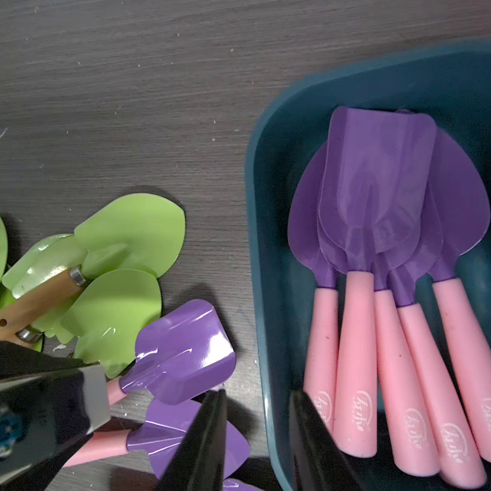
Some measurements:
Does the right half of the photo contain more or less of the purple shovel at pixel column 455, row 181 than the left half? more
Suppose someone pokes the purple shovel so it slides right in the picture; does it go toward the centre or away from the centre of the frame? away from the centre
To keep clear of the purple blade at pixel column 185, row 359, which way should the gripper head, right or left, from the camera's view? right
